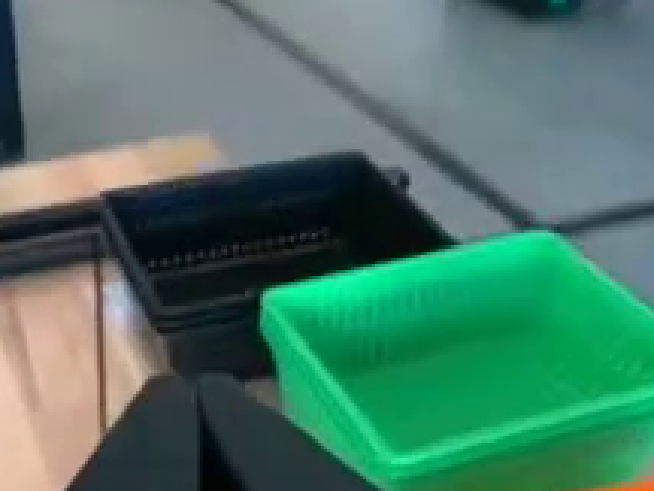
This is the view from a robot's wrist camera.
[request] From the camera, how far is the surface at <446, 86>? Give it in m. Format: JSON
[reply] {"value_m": 3.29}
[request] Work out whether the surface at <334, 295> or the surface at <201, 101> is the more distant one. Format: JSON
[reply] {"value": "surface at <201, 101>"}
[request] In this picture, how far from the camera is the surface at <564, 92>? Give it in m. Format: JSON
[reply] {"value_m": 3.34}
